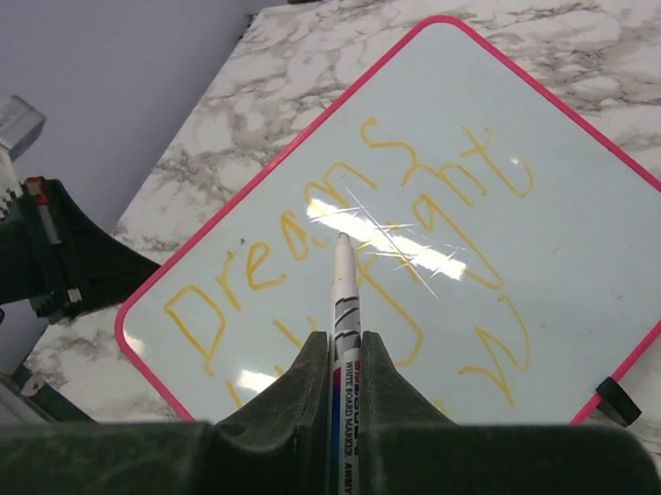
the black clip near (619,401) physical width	3 cm
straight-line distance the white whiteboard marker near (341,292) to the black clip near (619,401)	23 cm
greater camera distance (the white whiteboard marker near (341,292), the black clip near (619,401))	the black clip
